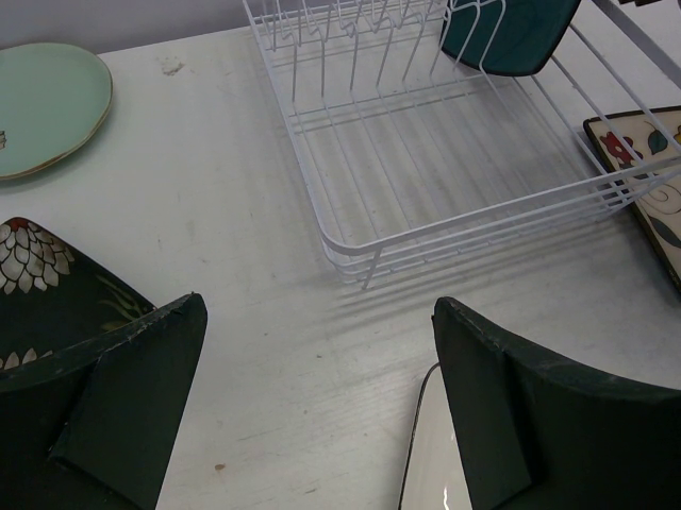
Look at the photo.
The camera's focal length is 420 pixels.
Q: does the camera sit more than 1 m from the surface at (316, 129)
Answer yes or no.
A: no
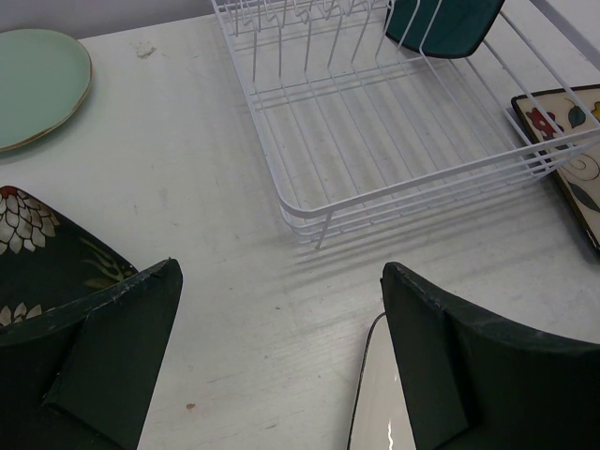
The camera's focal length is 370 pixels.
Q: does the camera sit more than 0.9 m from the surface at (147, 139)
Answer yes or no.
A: no
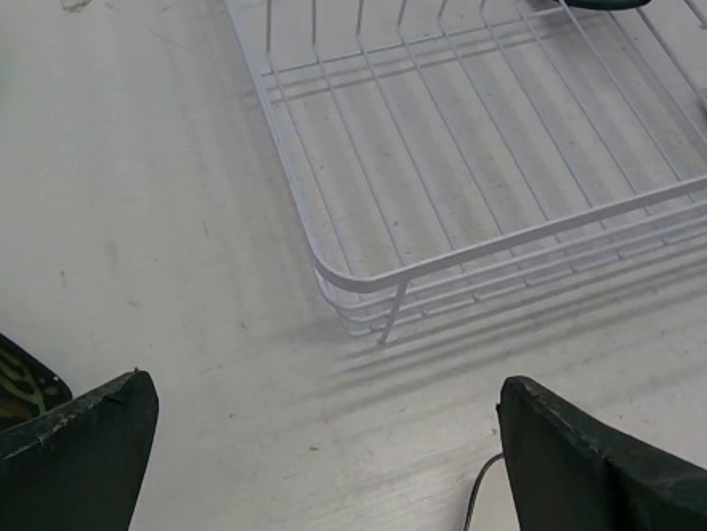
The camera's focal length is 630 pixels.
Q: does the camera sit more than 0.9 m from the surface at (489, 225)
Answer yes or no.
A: no
